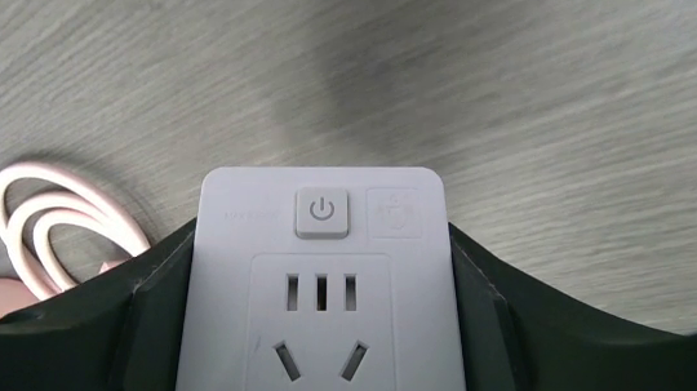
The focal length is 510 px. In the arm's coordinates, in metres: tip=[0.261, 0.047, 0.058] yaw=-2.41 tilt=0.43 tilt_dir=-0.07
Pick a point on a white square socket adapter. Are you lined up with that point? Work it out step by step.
White square socket adapter: at (323, 324)
Spot straight below the gripper: (325, 224)
Error right in the image ≈ 0.014 m
Error up in the image ≈ 0.009 m (measured in the arm's xy plane; from this camera angle, the point appears below the landing spot)
Image right, in the arm's axes = (cos(yaw), sin(yaw)) = (cos(-2.41), sin(-2.41)) = (-0.744, -0.668)
Image up, in the arm's axes = (-sin(yaw), cos(yaw)) = (0.668, -0.744)
Move = error right * image right + error up * image up = 0.014 * (-0.744, -0.668) + 0.009 * (0.668, -0.744) = (-0.004, -0.016) m
Target = tip + move = (0.261, 0.047) + (-0.004, -0.016) = (0.257, 0.031) m
Length of the move = sqrt((-0.004)^2 + (-0.016)^2) = 0.016 m
Lined up (within 0.02 m)? 0.016 < 0.02, so yes
